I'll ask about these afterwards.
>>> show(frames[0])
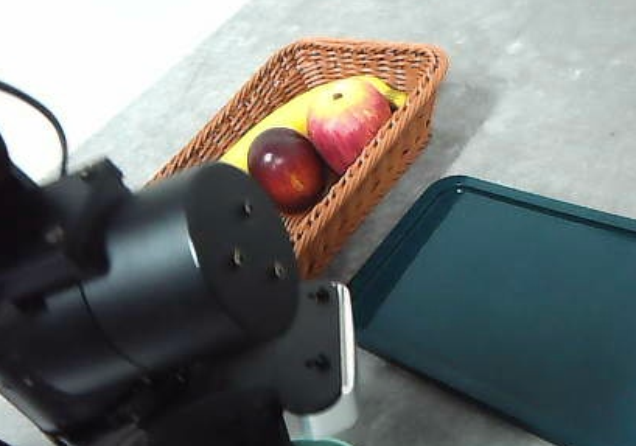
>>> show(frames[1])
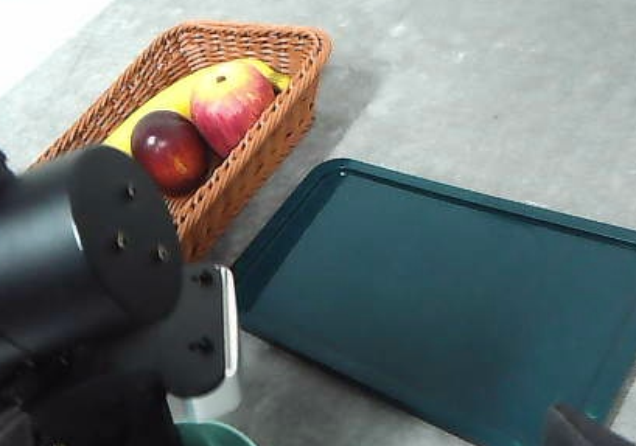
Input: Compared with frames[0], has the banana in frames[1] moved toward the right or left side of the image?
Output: left
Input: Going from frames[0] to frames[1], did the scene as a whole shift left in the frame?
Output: yes
